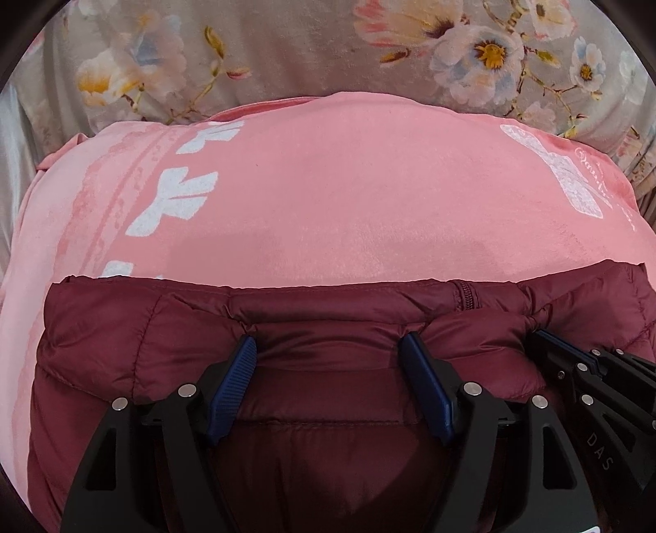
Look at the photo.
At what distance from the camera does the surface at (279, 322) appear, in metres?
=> 0.121m.
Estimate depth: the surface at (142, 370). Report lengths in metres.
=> Estimated at 0.093m.
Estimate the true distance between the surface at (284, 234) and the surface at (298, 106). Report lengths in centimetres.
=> The distance is about 28.8cm.
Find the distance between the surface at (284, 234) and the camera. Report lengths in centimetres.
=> The depth is 20.2cm.
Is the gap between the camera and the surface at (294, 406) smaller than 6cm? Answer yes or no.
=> no
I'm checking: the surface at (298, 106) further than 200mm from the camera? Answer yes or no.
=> yes
